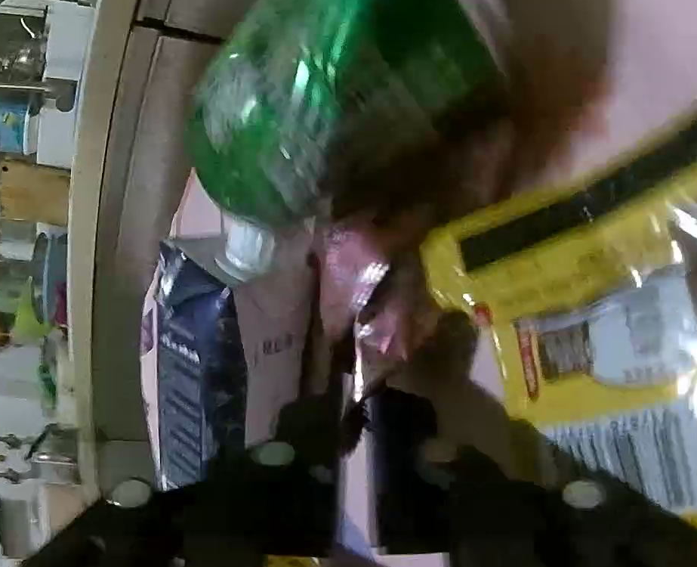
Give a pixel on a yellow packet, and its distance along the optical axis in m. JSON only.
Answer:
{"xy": [693, 307], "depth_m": 0.066}

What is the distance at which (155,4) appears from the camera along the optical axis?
1.282ft

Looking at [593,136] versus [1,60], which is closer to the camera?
[593,136]

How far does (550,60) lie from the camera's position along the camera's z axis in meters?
0.092

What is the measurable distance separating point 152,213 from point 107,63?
0.237 m

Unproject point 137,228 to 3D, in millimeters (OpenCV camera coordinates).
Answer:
(-308, -76, 622)

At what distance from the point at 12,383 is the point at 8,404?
8.2 centimetres

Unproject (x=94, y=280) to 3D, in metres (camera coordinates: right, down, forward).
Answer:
(-0.415, 0.001, 0.674)

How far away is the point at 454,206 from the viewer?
0.343 feet

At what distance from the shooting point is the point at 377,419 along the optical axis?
9.9cm

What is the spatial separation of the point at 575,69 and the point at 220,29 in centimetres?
46.1

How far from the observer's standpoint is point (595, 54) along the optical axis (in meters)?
0.081

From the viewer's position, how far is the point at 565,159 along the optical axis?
9.1 centimetres

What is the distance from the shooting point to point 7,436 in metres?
1.264

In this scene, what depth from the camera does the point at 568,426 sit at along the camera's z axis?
3.47 inches

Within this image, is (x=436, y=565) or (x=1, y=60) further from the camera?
(x=1, y=60)

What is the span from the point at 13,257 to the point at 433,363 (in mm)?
1558

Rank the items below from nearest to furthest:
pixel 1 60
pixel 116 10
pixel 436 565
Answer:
pixel 436 565
pixel 116 10
pixel 1 60
